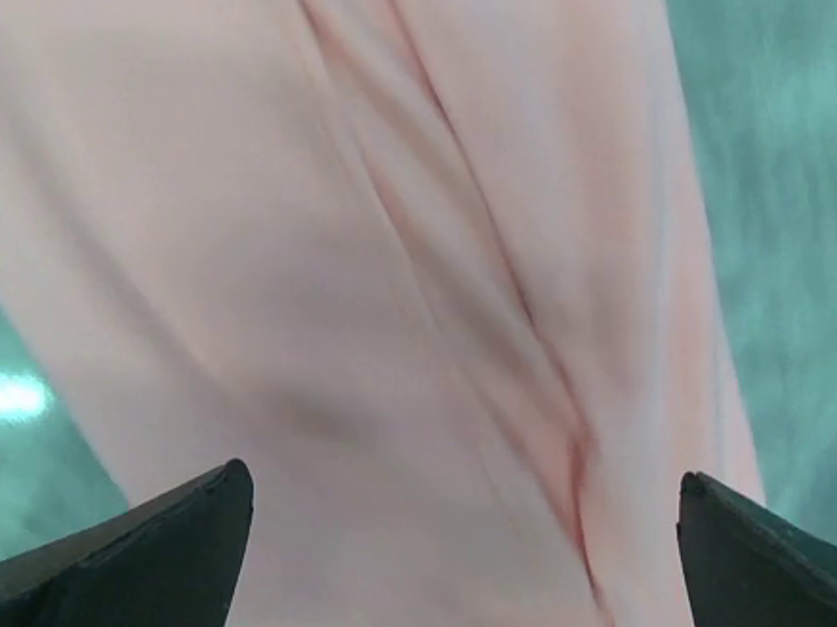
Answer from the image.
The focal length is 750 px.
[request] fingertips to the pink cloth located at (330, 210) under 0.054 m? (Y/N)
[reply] N
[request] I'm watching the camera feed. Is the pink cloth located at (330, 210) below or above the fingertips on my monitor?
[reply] above
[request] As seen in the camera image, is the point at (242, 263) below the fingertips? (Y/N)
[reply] N
